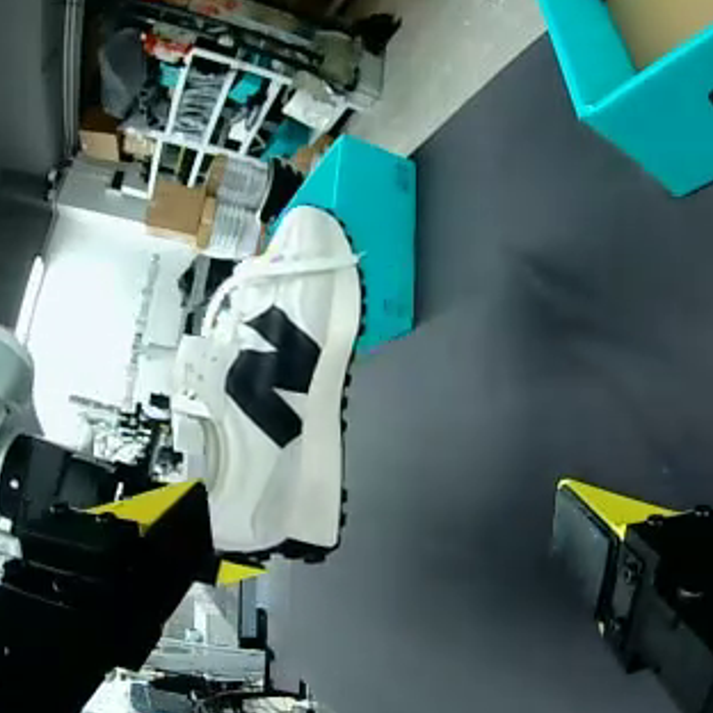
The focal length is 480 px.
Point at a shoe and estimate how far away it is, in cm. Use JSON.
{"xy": [263, 373], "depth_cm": 31.6}
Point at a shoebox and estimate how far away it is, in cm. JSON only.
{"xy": [359, 183], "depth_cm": 70.8}
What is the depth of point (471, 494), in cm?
49.9
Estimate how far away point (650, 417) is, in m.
0.335
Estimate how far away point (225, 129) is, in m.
3.821
